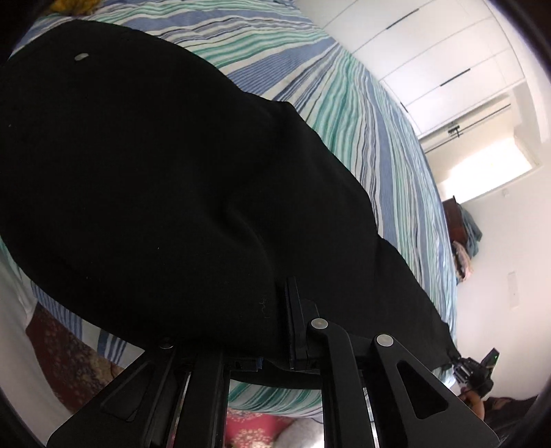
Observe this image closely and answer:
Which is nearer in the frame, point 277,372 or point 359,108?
point 277,372

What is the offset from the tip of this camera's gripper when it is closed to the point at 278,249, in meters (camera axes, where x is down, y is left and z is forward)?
(-0.020, -0.003, 0.019)

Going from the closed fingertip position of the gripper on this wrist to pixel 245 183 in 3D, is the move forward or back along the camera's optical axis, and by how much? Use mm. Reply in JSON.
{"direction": "forward", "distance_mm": 21}

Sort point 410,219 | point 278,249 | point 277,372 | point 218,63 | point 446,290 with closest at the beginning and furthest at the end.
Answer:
point 277,372 < point 278,249 < point 218,63 < point 410,219 < point 446,290

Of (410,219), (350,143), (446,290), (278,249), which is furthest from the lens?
(446,290)

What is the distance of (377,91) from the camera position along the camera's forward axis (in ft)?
2.90

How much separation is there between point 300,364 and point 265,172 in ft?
0.45

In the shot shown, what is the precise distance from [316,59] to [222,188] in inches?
23.14

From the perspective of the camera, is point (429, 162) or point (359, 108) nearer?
point (359, 108)

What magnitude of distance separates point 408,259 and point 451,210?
190.8 centimetres

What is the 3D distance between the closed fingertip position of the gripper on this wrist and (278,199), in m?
0.06

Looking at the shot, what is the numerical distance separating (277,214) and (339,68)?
74.8cm

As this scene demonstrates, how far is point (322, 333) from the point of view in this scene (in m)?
0.07

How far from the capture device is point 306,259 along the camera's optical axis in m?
0.16

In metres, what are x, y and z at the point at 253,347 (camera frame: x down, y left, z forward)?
(0.048, 0.008, 0.075)

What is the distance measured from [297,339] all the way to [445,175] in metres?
3.41

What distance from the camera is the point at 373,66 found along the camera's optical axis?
1.49 metres

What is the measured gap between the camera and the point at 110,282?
7.1cm

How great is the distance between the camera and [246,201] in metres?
0.15

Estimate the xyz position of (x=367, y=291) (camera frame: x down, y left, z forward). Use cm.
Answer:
(6.4, -9.5, 19.2)

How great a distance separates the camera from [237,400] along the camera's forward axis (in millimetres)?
111

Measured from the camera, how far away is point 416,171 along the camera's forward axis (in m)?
0.66

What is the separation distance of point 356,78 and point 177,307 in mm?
1003

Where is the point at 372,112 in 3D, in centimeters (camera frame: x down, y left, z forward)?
(-36.1, -31.1, 54.4)

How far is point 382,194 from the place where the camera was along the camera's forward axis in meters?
0.36

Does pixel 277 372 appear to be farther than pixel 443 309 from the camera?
No

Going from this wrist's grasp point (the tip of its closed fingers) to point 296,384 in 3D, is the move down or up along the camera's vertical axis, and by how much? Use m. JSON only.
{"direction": "down", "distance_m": 0.075}
